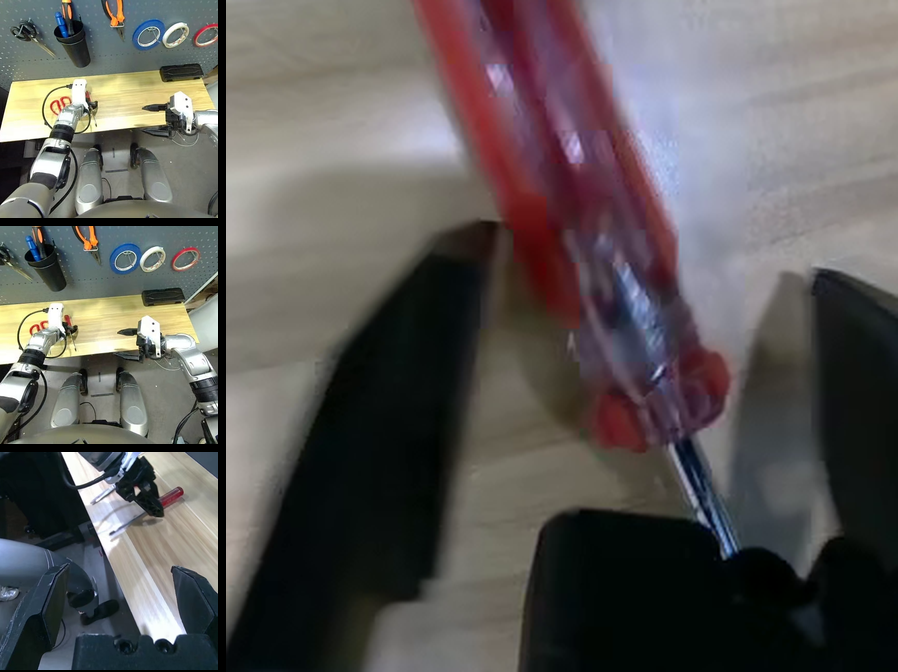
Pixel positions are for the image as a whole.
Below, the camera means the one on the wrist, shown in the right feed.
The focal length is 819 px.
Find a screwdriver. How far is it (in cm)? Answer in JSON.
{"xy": [551, 124], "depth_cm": 10.8}
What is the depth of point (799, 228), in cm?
13.6
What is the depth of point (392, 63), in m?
0.130
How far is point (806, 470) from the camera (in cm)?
13.5
